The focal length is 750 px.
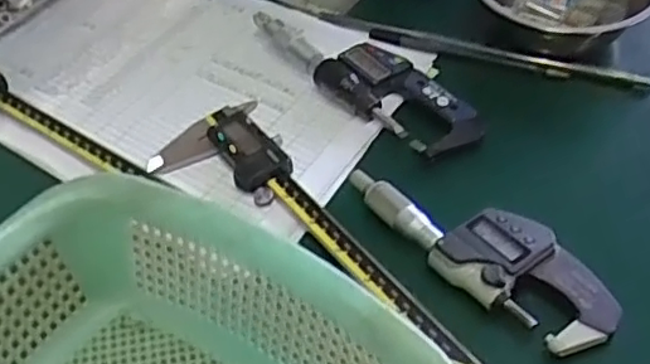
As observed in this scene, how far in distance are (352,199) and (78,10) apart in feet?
0.930

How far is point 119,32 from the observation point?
1.840 ft

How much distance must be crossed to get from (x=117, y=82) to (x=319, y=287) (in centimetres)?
27.3

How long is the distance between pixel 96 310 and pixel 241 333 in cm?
7.7

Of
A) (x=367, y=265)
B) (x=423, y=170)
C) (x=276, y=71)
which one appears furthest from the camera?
(x=276, y=71)

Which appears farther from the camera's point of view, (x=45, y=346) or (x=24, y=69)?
(x=24, y=69)

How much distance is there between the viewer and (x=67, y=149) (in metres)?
0.486

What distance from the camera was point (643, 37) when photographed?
0.518 m

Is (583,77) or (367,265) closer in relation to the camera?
(367,265)

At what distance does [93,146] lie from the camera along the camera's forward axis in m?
0.484

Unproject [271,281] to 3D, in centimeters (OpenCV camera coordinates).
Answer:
(-2.4, 4.4, 33.6)

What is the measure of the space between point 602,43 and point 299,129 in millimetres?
213

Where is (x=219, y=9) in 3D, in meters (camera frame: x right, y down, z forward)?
(-0.080, -0.132, 0.570)

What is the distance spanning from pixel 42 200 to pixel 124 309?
0.242 feet

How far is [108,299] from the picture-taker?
384mm

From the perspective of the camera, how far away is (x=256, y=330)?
1.198 feet

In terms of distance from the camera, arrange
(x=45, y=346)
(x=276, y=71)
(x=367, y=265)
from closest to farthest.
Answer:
(x=45, y=346) → (x=367, y=265) → (x=276, y=71)

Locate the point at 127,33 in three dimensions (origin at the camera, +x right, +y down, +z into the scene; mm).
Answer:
(-147, -111, 559)

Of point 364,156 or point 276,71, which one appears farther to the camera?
point 276,71

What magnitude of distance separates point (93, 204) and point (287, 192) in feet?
0.441

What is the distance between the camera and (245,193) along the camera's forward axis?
0.455 metres

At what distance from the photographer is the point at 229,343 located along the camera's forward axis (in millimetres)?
372

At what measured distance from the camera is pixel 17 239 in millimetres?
336
